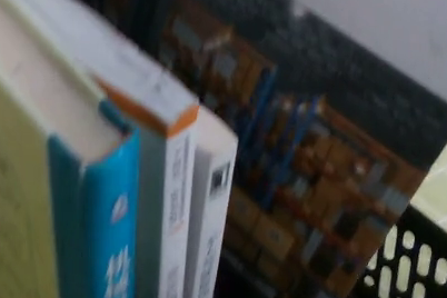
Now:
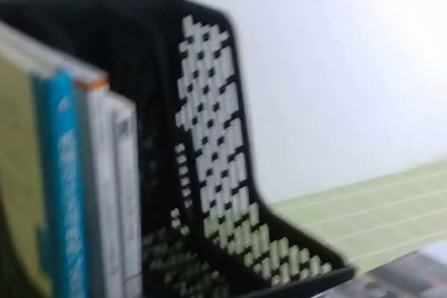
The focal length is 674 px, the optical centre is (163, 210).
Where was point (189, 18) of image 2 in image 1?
out of view
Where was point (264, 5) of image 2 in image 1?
out of view
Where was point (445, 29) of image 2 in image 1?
out of view
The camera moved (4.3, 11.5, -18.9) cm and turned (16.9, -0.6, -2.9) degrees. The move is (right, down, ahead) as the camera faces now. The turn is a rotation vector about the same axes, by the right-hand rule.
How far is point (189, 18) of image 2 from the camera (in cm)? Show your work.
Same point in image 1: out of view, so can't triangulate
Depth ≈ 63.5 cm
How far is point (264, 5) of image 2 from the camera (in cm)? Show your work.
Same point in image 1: out of view, so can't triangulate
Depth ≈ 70.8 cm
